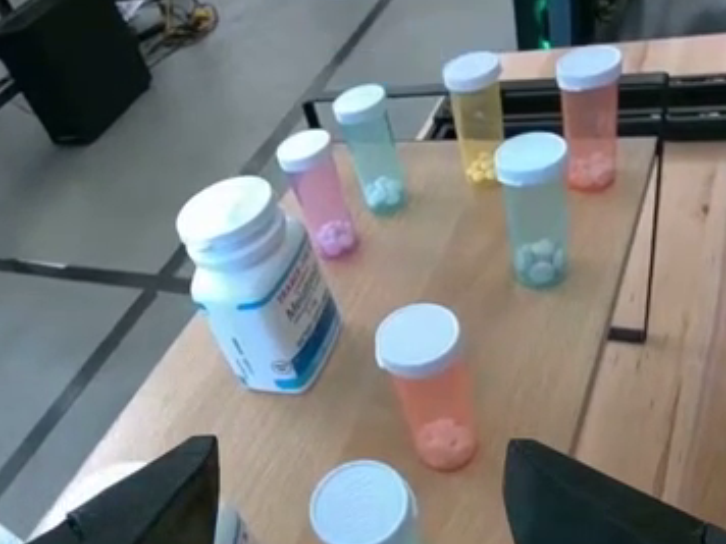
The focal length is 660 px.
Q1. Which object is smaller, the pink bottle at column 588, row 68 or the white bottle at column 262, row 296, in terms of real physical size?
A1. the pink bottle

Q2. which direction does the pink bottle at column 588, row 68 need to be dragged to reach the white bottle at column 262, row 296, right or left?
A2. left

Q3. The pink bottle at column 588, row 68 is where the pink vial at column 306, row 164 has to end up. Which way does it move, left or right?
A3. right

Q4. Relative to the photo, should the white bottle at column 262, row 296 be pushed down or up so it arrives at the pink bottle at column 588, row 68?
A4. up

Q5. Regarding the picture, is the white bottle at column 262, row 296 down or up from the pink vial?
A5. down

